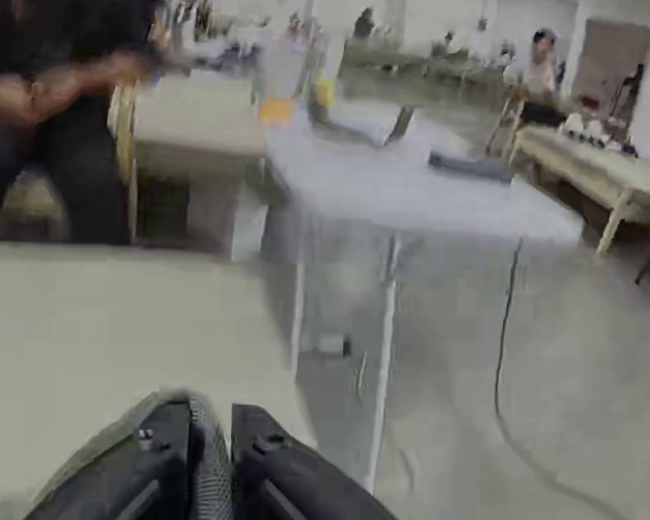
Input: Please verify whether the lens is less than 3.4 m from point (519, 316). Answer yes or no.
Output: Yes.
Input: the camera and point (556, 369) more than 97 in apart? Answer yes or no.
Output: No.
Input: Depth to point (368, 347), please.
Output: Estimated at 1426 mm.
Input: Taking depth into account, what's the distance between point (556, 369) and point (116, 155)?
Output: approx 1549 mm
